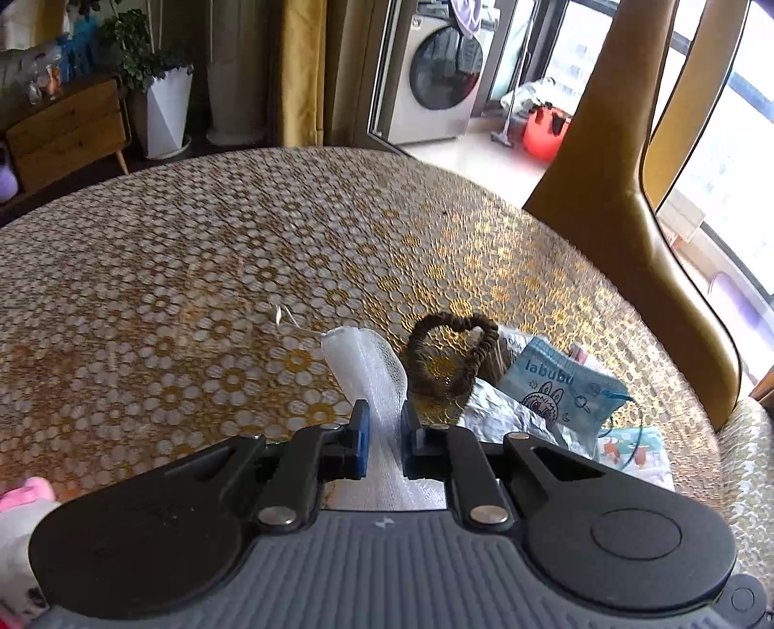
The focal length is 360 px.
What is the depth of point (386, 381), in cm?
14.9
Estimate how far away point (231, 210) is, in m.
0.354
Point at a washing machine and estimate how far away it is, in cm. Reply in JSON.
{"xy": [434, 97], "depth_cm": 149.5}
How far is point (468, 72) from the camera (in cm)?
147.5
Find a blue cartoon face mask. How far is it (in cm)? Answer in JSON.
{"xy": [571, 396], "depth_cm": 22.9}
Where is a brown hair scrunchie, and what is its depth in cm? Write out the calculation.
Position in the image: (423, 383)
Edges: (449, 397), (452, 315)
Size in pixels = √((452 − 449)² + (397 − 315)²) = 82 px
Actual size ≈ 6.3 cm
Depth = focal length × actual size ÷ size in pixels = 360 × 6.3 ÷ 82 = 27.7 cm
